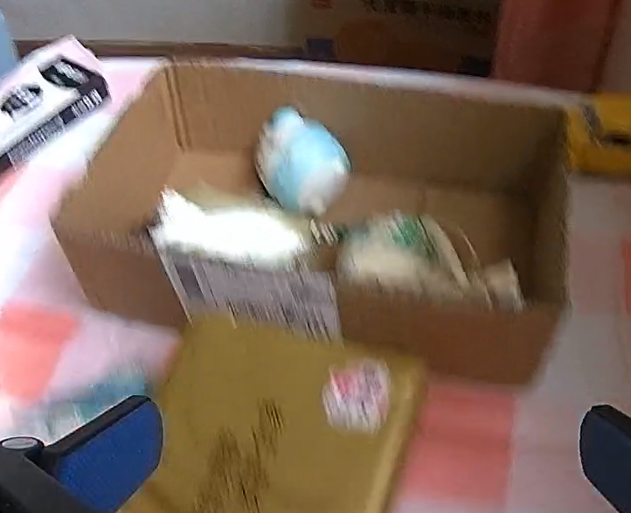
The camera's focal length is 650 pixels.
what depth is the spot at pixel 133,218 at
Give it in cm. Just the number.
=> 35.5
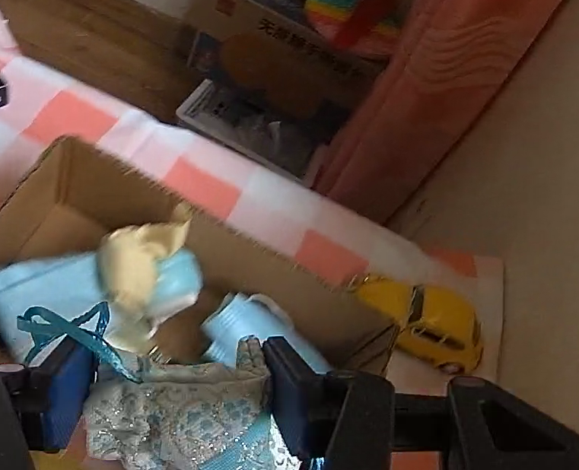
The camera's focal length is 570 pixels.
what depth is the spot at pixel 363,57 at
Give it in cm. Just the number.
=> 93.8
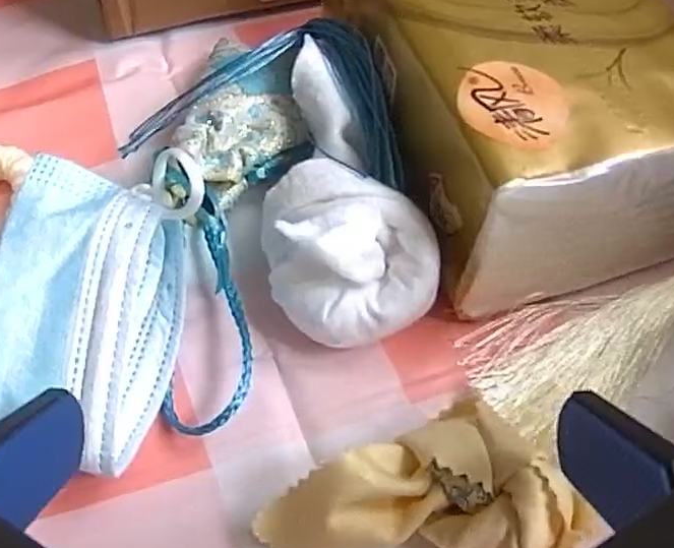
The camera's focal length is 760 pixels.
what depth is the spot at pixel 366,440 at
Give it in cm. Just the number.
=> 19.8
